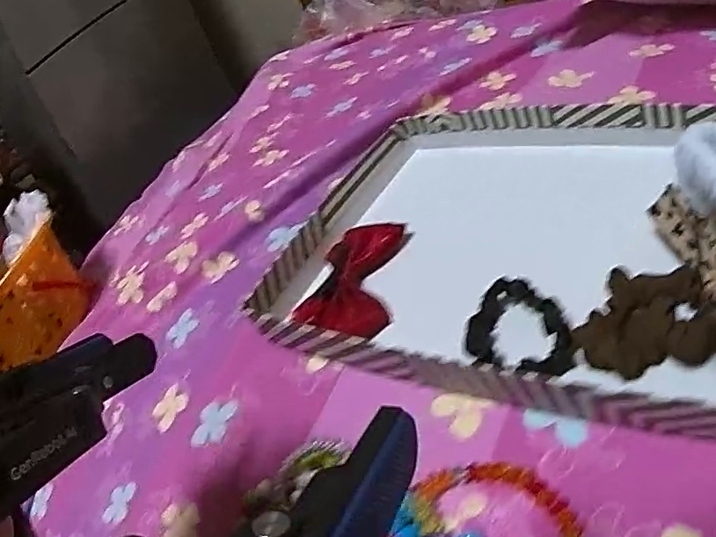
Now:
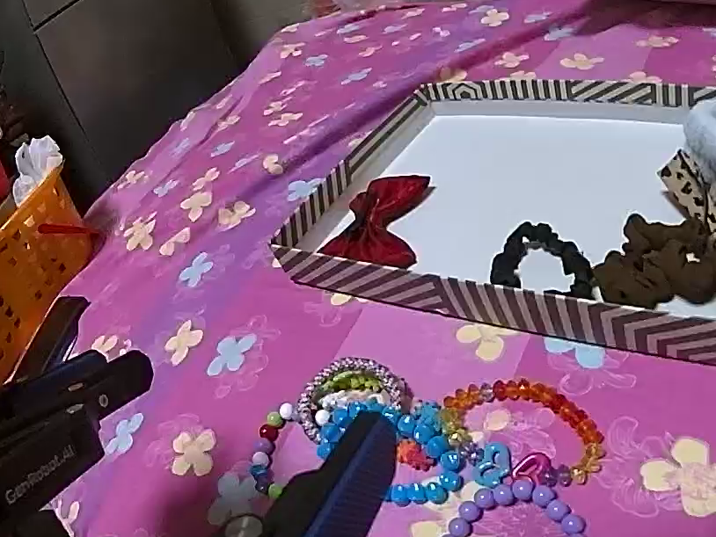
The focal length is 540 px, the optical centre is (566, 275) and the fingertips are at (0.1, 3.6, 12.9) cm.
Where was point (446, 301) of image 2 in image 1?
[417, 372]
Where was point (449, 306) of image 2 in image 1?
[423, 376]
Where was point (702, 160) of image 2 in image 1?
[695, 193]
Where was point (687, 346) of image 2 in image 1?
[676, 425]
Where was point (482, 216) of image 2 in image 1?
[459, 269]
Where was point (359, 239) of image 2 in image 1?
[331, 300]
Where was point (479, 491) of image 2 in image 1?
out of view
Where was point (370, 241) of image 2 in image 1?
[342, 302]
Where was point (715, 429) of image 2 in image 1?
[708, 514]
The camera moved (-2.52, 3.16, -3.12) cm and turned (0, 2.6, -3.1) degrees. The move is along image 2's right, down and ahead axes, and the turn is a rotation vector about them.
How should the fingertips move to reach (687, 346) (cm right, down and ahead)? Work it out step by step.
Match in image 1: (676, 425)
Lens distortion: small
Without the rotation = (676, 425) rotated by (0, -2.6, 3.1) degrees = (643, 429)
Shift in y = 429 − 346 = 83 px
Pixels from centre = 429 − 275 = 154 px
Depth = (focal length × move down − pixels from centre × move ahead) ÷ shift = (540 × 3.16 − 154 × (-3.12)) ÷ 83 = (1706.4 − (-480.48)) ÷ 83 = 2186.88 ÷ 83 = 26.3 cm
Right of the camera ≈ 6.1 cm
Down from the camera ≈ 3.5 cm
Offset = (right, down, depth) − fingertips = (6.1, 3.5, 26.3) − (0.1, 3.6, 12.9) = (6.0, -0.1, 13.4) cm
Between the fingers? no
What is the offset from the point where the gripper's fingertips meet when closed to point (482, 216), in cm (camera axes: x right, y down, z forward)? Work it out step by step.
Match in image 1: (459, 269)
Lens distortion: small
Without the rotation = (459, 269) rotated by (0, -2.6, 3.1) degrees = (434, 262)
Shift in x = 434 − 482 = -48 px
Pixels from centre = 434 − 566 = -132 px
Depth = (focal length × move right − pixels from centre × move ahead) ÷ shift = (540 × (-2.52) − (-132) × (-3.12)) ÷ (-48) = (-1360.8 − 411.84) ÷ (-48) = -1772.64 ÷ (-48) = 36.9 cm
Right of the camera = (x − centre x) × depth ÷ focal length = (482 − 566) × 36.9 ÷ 540 = -5.7 cm
Down from the camera = (y − centre y) × depth ÷ focal length = (216 − 275) × 36.9 ÷ 540 = -4.0 cm
Offset = (right, down, depth) − fingertips = (-5.7, -4.0, 36.9) − (0.1, 3.6, 12.9) = (-5.8, -7.6, 24.0) cm
Between the fingers? no
